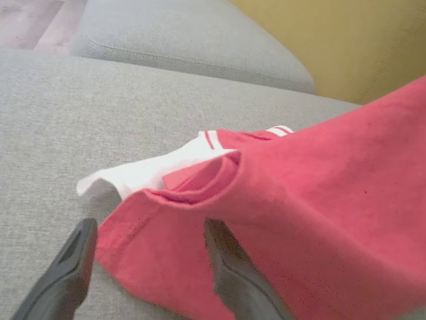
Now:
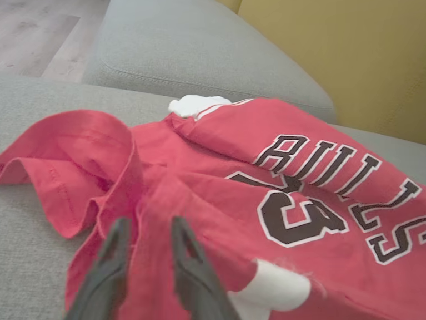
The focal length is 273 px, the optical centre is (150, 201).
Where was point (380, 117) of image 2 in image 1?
[356, 90]
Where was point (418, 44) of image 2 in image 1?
[391, 18]
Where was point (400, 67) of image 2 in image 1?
[375, 41]
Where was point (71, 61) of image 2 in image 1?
[57, 45]
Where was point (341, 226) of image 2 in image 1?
hidden
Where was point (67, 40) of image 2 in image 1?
[52, 24]
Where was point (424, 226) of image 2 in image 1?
hidden
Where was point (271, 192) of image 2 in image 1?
moved
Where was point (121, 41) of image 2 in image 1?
[106, 18]
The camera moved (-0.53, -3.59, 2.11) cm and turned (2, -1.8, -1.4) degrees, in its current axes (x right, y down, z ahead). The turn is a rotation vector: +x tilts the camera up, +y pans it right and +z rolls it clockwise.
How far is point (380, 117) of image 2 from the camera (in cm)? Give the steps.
Same point in image 1: (356, 90)
Lens distortion: too large to triangulate
Depth: about 55.4 cm
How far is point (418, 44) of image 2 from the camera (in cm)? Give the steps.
Same point in image 1: (391, 18)
Lens distortion: too large to triangulate
Depth: about 47.3 cm
